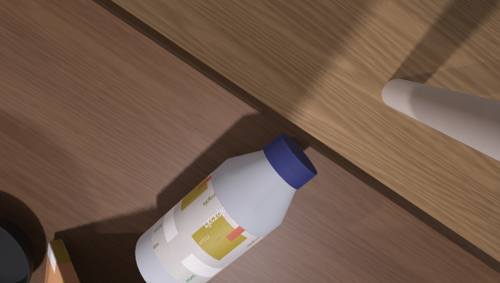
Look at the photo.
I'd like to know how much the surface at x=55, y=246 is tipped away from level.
89 deg

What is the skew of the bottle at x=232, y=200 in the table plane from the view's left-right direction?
43 deg

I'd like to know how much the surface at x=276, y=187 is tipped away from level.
27 deg

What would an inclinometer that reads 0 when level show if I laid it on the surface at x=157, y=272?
14 deg

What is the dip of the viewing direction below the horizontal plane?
74 deg

